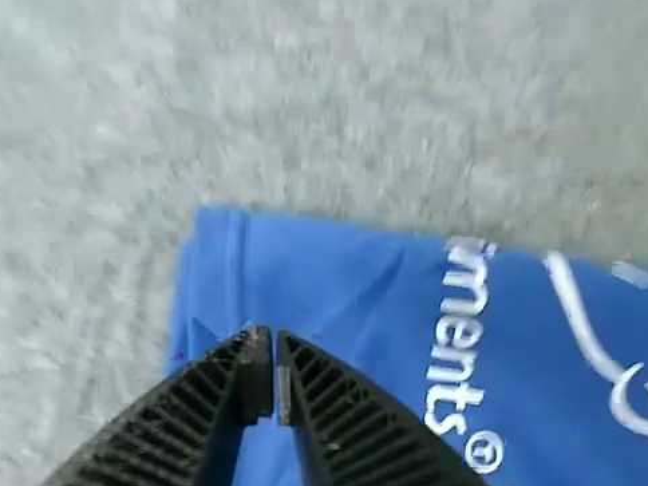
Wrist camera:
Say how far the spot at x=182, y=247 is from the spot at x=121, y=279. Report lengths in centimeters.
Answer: My estimate is 2.4 centimeters.
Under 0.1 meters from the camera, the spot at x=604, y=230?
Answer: No.
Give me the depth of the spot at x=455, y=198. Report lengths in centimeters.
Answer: That's 21.0 centimeters.
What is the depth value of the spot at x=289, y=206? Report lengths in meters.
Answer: It's 0.209 meters away.
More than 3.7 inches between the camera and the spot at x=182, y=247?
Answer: Yes.
